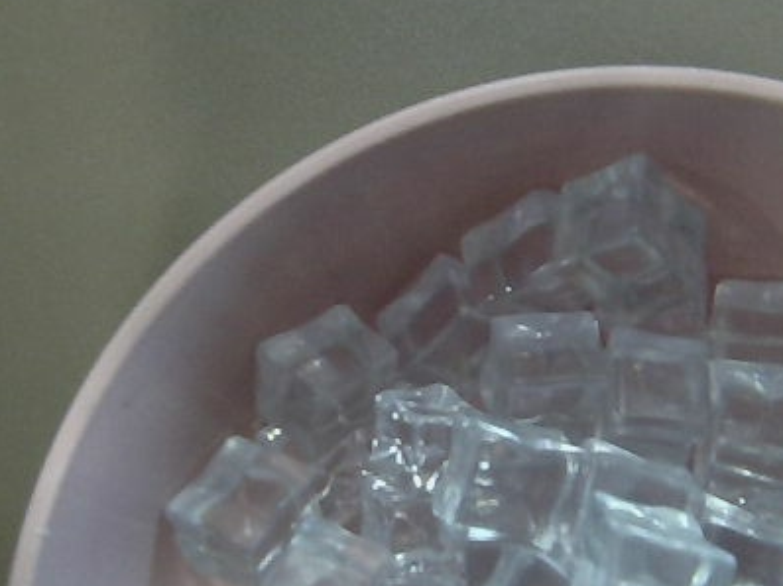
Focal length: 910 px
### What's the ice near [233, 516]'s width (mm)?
~29 millimeters

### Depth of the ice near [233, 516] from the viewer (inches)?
~7.4 inches

